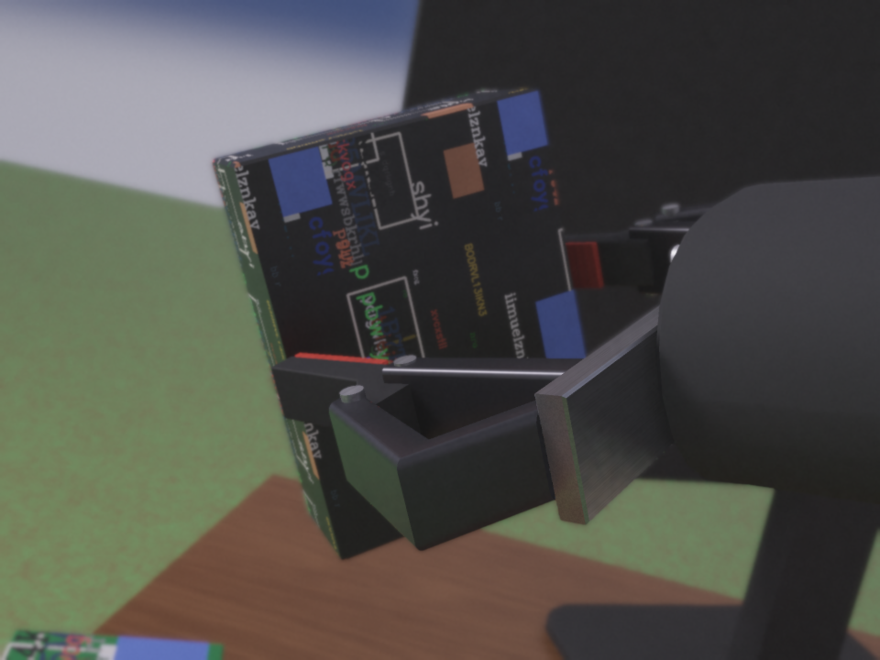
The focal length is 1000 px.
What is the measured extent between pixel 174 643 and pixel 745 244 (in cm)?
34.4

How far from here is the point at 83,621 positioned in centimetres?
158.4

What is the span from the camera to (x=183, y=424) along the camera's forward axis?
2423 mm

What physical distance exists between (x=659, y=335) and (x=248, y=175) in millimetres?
98

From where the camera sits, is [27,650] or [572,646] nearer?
[27,650]

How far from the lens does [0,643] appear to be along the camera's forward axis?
1.495 metres

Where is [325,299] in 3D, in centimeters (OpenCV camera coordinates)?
(-2.6, -0.7, 23.0)

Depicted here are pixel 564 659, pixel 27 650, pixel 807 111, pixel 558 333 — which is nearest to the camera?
pixel 558 333

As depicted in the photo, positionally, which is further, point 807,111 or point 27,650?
point 807,111

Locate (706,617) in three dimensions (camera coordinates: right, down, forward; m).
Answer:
(0.178, 0.192, 0.665)

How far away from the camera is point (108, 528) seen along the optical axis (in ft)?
6.164

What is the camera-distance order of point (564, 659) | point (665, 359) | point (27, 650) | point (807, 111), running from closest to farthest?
point (665, 359)
point (27, 650)
point (807, 111)
point (564, 659)

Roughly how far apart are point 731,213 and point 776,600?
42.6 cm

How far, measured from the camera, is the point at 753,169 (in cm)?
49.6

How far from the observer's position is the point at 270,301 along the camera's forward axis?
0.739ft

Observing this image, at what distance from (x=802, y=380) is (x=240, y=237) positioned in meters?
0.135

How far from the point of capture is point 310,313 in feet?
0.752

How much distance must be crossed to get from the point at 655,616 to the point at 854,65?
36.3 cm

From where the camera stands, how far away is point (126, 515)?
193.8cm

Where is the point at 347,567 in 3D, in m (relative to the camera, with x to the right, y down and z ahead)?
(-0.062, 0.159, 0.666)

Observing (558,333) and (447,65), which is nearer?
(558,333)

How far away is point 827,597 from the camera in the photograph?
557mm

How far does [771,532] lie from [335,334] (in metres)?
0.400
